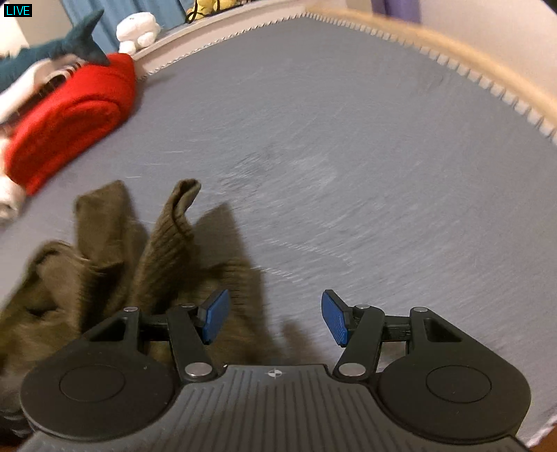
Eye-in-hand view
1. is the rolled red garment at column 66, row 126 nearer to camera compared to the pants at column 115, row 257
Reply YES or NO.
NO
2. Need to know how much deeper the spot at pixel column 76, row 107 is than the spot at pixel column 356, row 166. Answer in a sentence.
The front-to-back separation from the spot at pixel column 356, row 166 back to the spot at pixel column 76, row 107 is 248mm.
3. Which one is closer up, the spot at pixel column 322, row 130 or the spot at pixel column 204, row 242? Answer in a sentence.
Of the spot at pixel column 322, row 130 and the spot at pixel column 204, row 242, the lower depth value goes to the spot at pixel column 204, row 242.
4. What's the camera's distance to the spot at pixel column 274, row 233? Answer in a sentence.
The distance from the camera to the spot at pixel column 274, row 233 comes out to 285mm.
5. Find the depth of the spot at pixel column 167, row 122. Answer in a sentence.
The spot at pixel column 167, row 122 sits 555mm from the camera.
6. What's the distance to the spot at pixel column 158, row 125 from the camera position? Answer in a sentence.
Measured from the camera, the spot at pixel column 158, row 125 is 569mm away.
